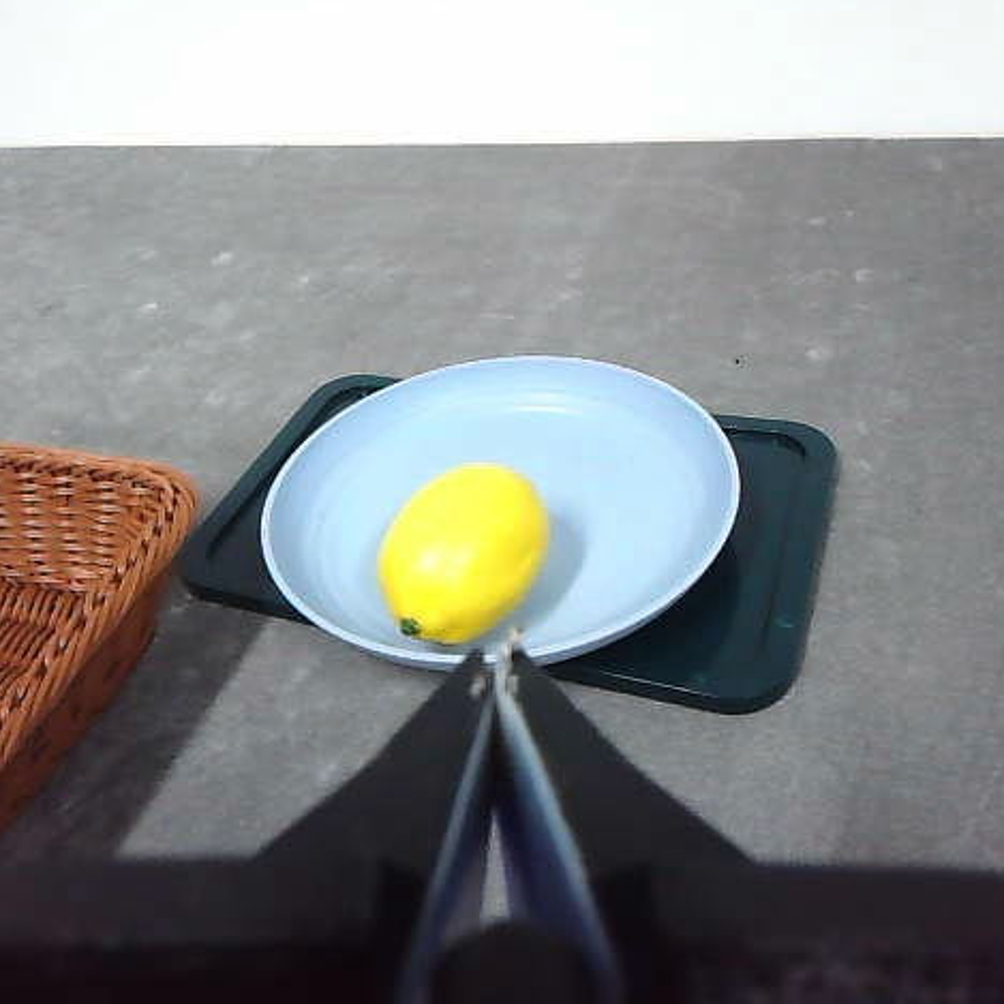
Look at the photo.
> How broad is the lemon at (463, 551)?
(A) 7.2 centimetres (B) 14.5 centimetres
A
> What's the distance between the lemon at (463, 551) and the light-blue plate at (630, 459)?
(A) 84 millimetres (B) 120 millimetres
B
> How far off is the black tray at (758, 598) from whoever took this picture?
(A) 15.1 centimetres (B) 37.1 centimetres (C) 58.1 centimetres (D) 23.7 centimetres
B
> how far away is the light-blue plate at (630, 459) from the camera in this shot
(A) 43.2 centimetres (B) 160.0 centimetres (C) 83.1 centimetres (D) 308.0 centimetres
A
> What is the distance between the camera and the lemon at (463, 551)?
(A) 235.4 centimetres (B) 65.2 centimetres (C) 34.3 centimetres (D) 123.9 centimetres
C
